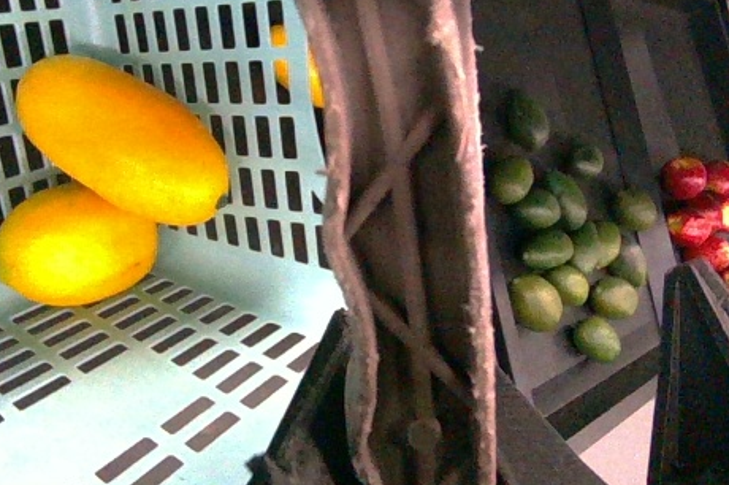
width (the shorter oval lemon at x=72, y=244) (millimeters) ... 68
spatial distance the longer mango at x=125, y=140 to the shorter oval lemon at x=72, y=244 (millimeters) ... 54
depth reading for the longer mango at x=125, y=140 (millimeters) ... 280
